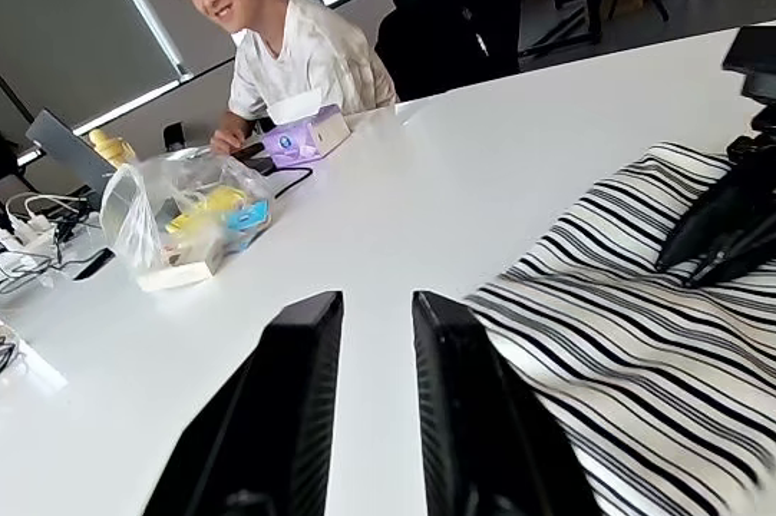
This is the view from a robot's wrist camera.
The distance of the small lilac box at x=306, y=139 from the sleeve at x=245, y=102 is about 0.489 meters.
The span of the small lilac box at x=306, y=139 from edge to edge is 0.070 meters.
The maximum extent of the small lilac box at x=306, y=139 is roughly 0.154 meters.
